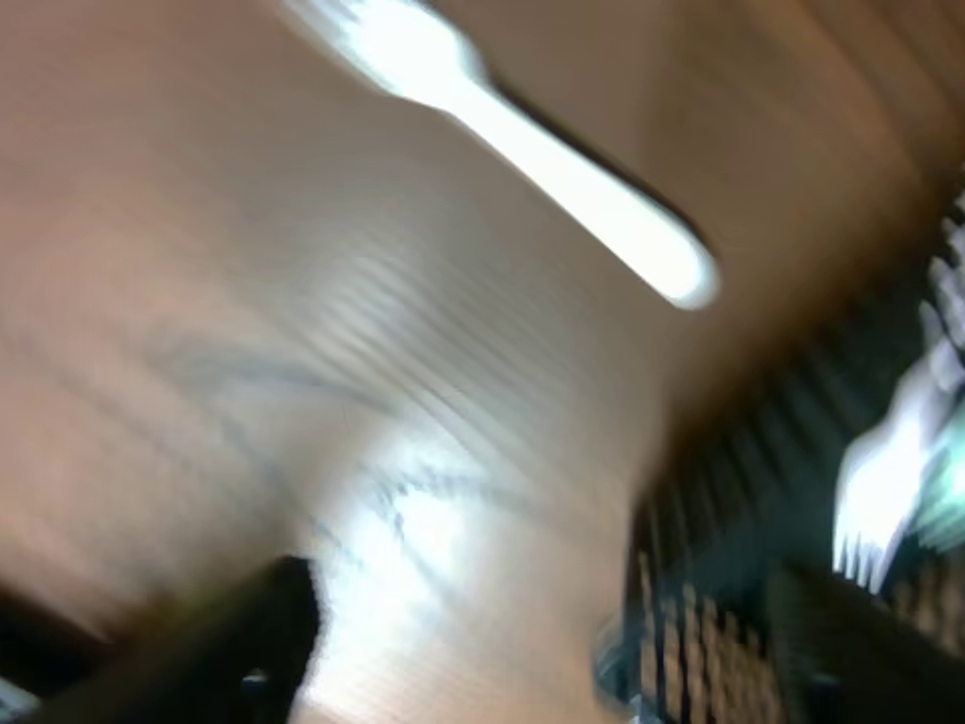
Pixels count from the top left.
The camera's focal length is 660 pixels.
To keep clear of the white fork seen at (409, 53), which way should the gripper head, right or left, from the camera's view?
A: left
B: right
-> B
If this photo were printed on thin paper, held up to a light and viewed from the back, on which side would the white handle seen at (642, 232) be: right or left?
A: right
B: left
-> B
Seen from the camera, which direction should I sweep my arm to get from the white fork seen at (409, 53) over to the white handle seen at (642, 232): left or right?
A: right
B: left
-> A
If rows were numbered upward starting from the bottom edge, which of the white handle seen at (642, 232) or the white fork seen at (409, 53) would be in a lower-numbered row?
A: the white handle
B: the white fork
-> A
